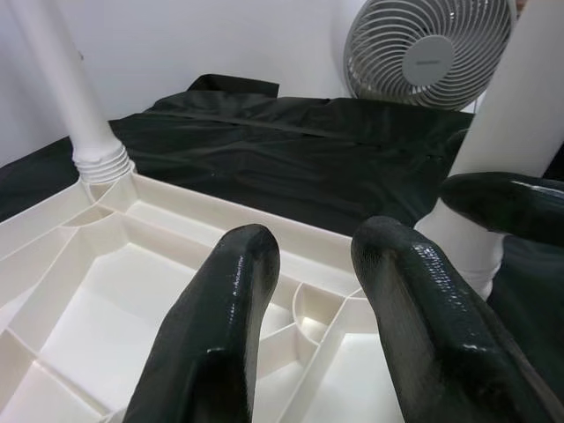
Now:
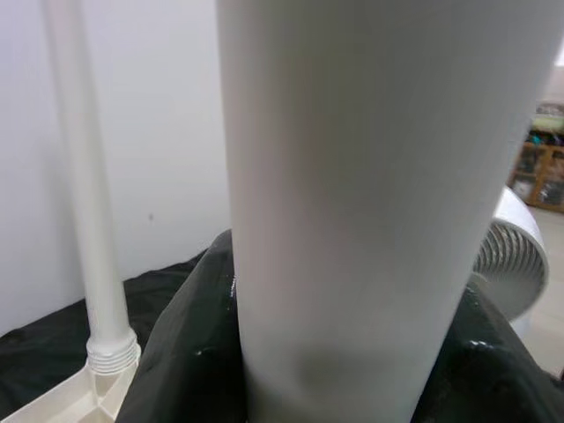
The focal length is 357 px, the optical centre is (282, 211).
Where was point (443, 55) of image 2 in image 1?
out of view
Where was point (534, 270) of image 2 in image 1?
[508, 22]
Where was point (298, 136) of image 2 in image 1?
out of view
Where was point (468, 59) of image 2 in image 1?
out of view
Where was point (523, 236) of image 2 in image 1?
out of view
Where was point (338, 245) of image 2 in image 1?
out of view
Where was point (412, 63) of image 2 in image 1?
out of view
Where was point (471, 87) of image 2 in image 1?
out of view
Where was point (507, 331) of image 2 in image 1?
on the gripper
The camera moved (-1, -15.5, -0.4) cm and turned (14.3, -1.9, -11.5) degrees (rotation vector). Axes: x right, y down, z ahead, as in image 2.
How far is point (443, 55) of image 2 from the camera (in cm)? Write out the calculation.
In image 1: out of view, so can't triangulate
Estimated depth: about 4.0 cm
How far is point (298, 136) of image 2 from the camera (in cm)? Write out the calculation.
In image 1: out of view, so can't triangulate
Estimated depth: about 4.7 cm
